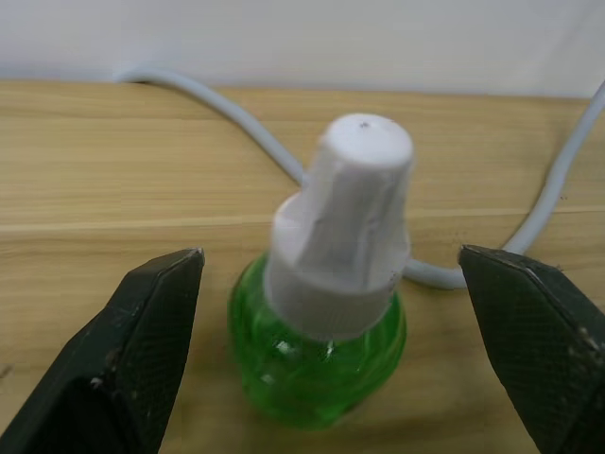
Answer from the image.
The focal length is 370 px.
<question>Which object lies further away from the lens, the spot at pixel x=324, y=335 or the spot at pixel x=537, y=223?</question>
<answer>spot at pixel x=537, y=223</answer>
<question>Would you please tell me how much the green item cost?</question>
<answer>I'm sorry, but I can't tell its price from the photo.</answer>
<question>how far past the white cap at x=325, y=317 is the spot at pixel x=194, y=96, depth-wise
(in millimetres) Just the number.</question>
<answer>109</answer>
<question>Does the spot at pixel x=243, y=397 lie farther from the camera than the spot at pixel x=290, y=113? True or false?</question>
<answer>False</answer>
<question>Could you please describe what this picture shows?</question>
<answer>A green container with a white tapered top sits on a light wooden surface between two black gripper fingers, with a grey cable running behind it.</answer>
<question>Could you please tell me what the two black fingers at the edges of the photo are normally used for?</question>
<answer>They are normally used for gripping and holding objects.</answer>
<question>Is the camera closer to the spot at pixel x=575, y=35 than to the spot at pixel x=332, y=417? True or false?</question>
<answer>False</answer>
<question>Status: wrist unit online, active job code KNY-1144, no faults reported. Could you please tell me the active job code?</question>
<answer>It is KNY-1144.</answer>
